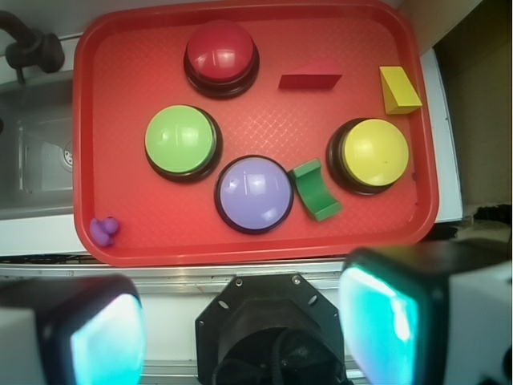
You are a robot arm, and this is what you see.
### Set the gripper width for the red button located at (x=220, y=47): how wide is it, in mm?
73

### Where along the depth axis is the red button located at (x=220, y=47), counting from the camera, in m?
0.287

